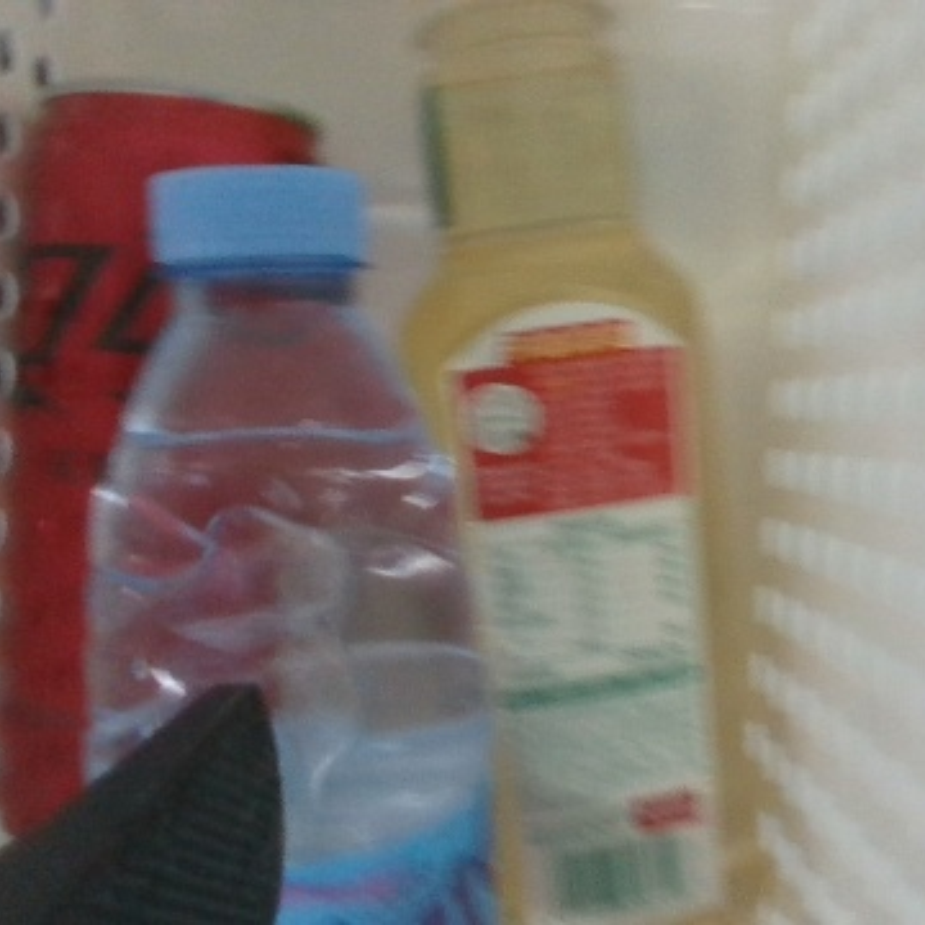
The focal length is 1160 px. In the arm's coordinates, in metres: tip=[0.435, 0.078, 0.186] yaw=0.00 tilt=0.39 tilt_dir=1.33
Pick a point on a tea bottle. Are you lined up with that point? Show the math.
Tea bottle: at (566, 515)
Going straight down, the gripper lands at: (580, 639)
Gap right in the picture ≈ -0.002 m
Gap up in the picture ≈ 0.023 m
Picture right, in the arm's axes = (cos(yaw), sin(yaw)) = (cos(0.00), sin(0.00)) = (1.000, 0.000)
Picture up, in the arm's axes = (-sin(yaw), cos(yaw)) = (0.000, 1.000)
Move = gap right × picture right + gap up × picture up = -0.002 × (1.000, 0.000) + 0.023 × (0.000, 1.000) = (-0.002, 0.023) m
Goal = tip + move = (0.435, 0.078) + (-0.002, 0.023) = (0.433, 0.101) m
Distance to move = √((-0.002)² + 0.023²) = 0.023 m
Lined up (within 0.02 m)? 0.023 ≥ 0.02, so no
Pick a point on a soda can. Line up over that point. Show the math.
Soda can: at (78, 307)
Going straight down, the gripper lands at: (580, 639)
Gap right in the picture ≈ -0.092 m
Gap up in the picture ≈ 0.065 m
Picture right, in the arm's axes = (cos(yaw), sin(yaw)) = (cos(0.00), sin(0.00)) = (1.000, 0.000)
Picture up, in the arm's axes = (-sin(yaw), cos(yaw)) = (0.000, 1.000)
Move = gap right × picture right + gap up × picture up = -0.092 × (1.000, 0.000) + 0.065 × (0.000, 1.000) = (-0.092, 0.065) m
Goal = tip + move = (0.435, 0.078) + (-0.092, 0.065) = (0.343, 0.143) m
Distance to move = √((-0.092)² + 0.065²) = 0.113 m
Lined up before moving (within 0.02 m)? 0.113 ≥ 0.02, so no
